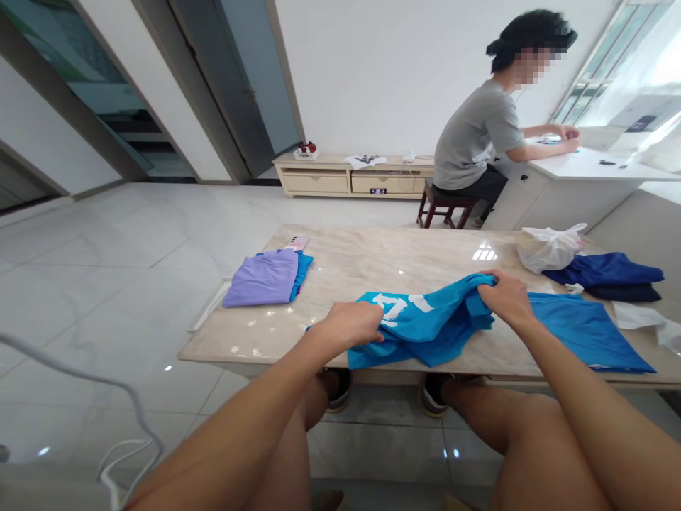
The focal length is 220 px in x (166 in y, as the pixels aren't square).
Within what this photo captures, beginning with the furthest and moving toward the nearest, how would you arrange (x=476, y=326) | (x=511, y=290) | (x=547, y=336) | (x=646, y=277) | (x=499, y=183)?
(x=499, y=183) > (x=646, y=277) > (x=476, y=326) > (x=511, y=290) > (x=547, y=336)

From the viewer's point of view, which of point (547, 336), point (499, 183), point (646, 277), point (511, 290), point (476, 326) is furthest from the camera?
point (499, 183)

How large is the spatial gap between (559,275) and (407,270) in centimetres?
49.1

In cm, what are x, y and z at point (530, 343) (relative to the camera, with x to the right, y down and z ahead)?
(27.1, 16.8, 27.8)

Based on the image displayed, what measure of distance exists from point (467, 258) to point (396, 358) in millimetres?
527

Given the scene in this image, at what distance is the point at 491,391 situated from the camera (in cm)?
40.2

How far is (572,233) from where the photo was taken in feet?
1.950

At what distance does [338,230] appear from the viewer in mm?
971

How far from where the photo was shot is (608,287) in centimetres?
54.5

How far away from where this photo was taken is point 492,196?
47.67 inches

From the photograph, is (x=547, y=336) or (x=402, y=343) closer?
(x=547, y=336)

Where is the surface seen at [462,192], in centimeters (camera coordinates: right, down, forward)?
(74.3, -51.2, 125.7)

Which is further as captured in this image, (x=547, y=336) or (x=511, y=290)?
(x=511, y=290)

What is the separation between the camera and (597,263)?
23.20 inches

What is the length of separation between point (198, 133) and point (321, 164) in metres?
1.348

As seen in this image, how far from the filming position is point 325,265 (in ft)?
2.573

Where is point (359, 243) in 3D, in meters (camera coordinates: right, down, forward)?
(0.080, -0.064, 0.882)

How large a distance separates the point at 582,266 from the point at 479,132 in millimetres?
861

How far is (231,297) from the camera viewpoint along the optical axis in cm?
68.0

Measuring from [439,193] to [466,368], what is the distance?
4.223ft

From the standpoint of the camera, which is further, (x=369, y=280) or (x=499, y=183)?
(x=499, y=183)

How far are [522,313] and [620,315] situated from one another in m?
0.528

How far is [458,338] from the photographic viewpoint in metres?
0.498
